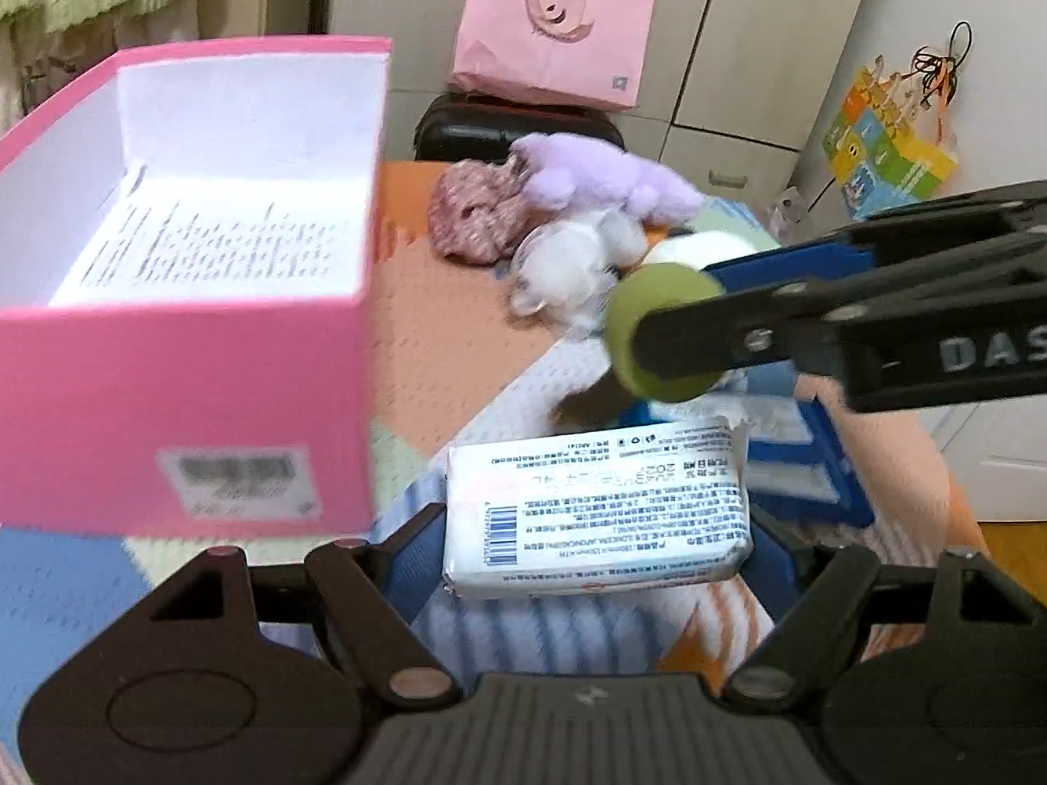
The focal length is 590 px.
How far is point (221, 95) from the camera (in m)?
0.29
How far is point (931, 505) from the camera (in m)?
0.28
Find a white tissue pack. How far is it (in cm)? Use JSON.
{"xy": [593, 513], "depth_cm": 13.6}
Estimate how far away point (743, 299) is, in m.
0.12
